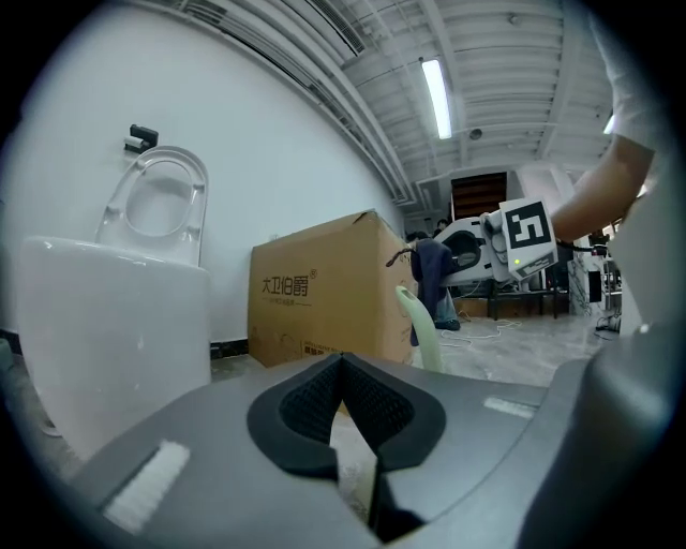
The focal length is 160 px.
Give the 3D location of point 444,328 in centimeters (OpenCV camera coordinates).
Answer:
(107.0, 58.5, 148.6)

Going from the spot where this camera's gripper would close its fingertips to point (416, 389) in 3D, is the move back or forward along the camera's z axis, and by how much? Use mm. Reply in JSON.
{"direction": "back", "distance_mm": 49}

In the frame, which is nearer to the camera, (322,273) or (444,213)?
(322,273)

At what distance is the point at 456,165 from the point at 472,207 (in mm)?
1106

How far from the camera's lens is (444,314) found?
1.501 m

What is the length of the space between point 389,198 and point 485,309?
2.817m

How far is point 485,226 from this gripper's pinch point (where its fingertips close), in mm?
251

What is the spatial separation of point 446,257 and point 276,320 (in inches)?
26.73

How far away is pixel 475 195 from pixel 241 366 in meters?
4.649

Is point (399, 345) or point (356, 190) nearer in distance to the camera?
point (399, 345)

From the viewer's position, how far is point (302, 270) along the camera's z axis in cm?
59.1

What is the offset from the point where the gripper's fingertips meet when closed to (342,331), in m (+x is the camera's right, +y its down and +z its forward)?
(-0.007, 0.124, 0.360)

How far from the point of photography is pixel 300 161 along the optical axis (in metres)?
1.257

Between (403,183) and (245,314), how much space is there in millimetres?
3415

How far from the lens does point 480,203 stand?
9.291ft

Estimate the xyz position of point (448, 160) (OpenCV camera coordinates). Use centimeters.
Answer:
(202.5, -215.2, 238.3)

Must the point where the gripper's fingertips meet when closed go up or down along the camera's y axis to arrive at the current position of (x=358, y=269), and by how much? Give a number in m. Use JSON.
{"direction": "up", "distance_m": 0.063}

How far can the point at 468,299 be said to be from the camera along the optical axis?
220.4 cm

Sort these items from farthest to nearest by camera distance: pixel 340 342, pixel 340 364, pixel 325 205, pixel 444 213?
pixel 444 213 > pixel 325 205 > pixel 340 342 > pixel 340 364

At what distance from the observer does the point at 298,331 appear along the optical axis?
0.577m

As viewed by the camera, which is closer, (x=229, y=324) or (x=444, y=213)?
(x=229, y=324)

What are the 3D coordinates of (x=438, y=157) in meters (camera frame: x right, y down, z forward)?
(1.800, -2.164, 2.367)

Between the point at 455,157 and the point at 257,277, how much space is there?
3.672 metres

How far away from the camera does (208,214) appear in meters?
0.695

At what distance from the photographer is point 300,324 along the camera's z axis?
0.572m

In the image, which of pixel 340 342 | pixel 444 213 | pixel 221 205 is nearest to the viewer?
pixel 340 342

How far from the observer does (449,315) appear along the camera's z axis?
1.490 meters
